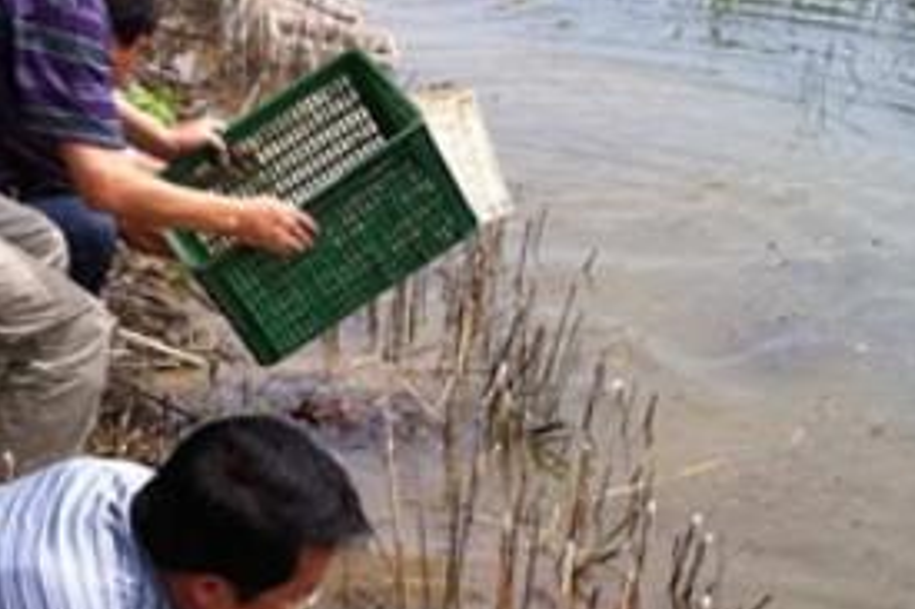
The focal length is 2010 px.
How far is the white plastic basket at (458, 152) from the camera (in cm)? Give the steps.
Opposite edges: (439, 86), (505, 217)
Physical span ≈ 39.7 cm
Span in the image = √((505 − 439)² + (217 − 86)²) = 147 px
Distance = focal length × physical span ÷ span in the image = 2010 × 39.7 ÷ 147 = 542.8 cm
